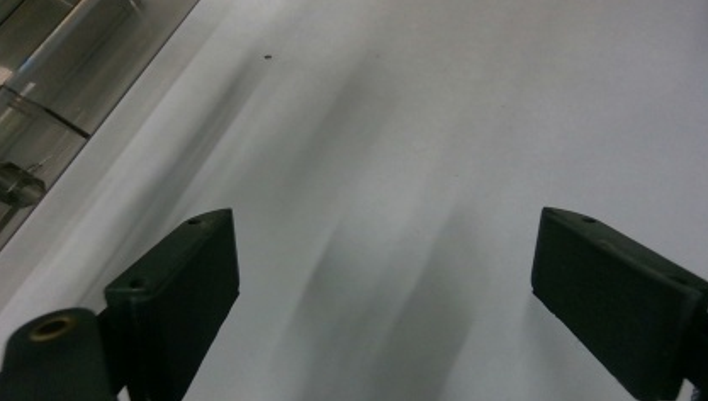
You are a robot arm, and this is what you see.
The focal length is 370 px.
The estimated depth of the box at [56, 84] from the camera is seven inches.
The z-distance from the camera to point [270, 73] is seven inches.
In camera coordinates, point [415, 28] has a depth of seven inches.
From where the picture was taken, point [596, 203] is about five inches away.
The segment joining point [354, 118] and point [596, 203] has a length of four inches.
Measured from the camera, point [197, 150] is six inches away.
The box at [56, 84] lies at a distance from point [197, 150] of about three inches.
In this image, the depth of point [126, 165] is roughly six inches.
